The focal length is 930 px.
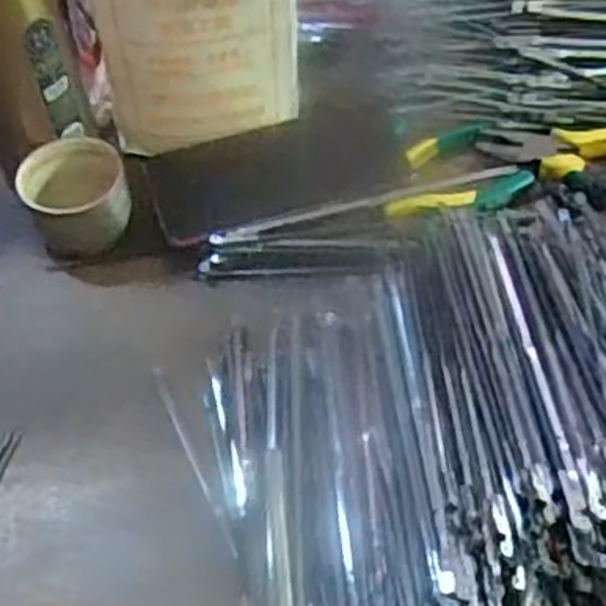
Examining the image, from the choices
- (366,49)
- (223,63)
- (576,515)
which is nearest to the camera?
(576,515)

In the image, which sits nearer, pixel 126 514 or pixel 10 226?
pixel 126 514

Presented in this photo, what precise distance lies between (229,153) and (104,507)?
0.271 m

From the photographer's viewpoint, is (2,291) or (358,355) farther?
(2,291)

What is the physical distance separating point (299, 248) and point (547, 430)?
0.642ft

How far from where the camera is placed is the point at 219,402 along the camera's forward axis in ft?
1.622

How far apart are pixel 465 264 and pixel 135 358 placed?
18.8cm

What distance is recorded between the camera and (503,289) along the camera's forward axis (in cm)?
46.9

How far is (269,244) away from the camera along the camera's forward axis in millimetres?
548

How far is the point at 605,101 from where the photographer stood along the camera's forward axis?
60.4 centimetres

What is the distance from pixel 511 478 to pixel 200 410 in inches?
6.85

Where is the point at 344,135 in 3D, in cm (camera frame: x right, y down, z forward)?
(2.8, -11.6, 66.0)

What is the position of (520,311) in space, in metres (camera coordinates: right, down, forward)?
(0.105, 0.005, 0.459)

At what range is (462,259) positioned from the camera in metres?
0.483

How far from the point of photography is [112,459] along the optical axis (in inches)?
18.93

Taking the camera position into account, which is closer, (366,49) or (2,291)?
(2,291)

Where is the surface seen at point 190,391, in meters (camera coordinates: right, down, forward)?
(-0.061, 0.048, 0.501)

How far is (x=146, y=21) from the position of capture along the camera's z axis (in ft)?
1.718

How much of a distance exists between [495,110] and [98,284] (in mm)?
272

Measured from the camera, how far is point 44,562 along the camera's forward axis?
45.2 cm

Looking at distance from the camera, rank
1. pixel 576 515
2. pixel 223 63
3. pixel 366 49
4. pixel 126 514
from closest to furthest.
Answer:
pixel 576 515 → pixel 126 514 → pixel 223 63 → pixel 366 49

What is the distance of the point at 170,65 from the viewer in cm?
54.9

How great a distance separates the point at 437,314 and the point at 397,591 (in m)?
0.134
